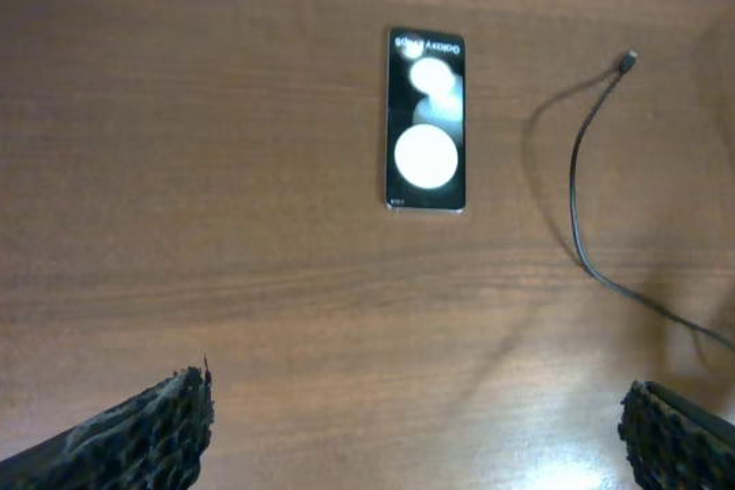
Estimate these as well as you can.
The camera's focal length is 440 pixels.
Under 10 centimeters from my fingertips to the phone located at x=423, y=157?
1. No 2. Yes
1
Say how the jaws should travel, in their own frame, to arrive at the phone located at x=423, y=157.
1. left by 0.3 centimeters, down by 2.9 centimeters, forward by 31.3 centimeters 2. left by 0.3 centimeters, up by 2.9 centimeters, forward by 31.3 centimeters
1
